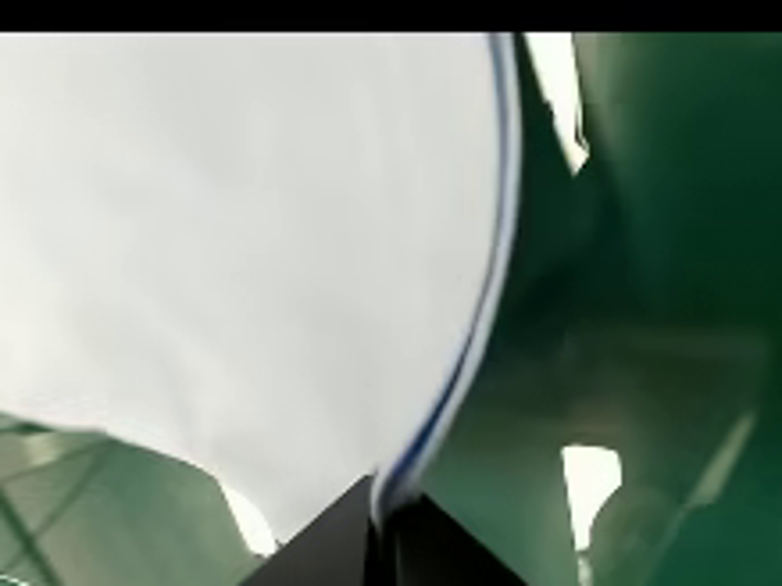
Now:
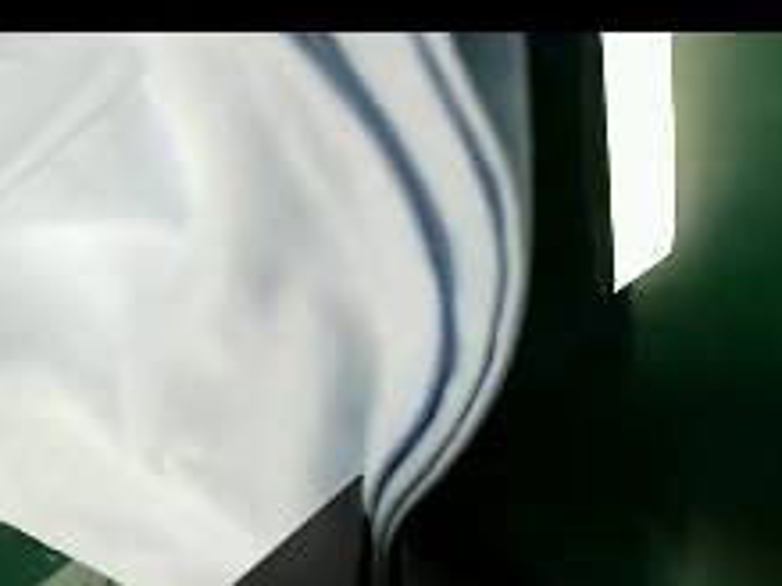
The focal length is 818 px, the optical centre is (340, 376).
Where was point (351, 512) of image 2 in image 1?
on the gripper
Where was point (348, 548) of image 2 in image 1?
on the gripper
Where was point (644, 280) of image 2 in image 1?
out of view
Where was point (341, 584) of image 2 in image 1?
on the gripper
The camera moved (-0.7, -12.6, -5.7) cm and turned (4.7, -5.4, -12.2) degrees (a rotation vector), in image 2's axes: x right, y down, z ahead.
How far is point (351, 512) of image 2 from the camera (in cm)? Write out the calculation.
Match in image 1: it moves with the camera, so can't triangulate
Estimated depth: about 14.6 cm
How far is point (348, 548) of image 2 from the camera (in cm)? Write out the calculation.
Match in image 1: it moves with the camera, so can't triangulate
Estimated depth: about 13.0 cm
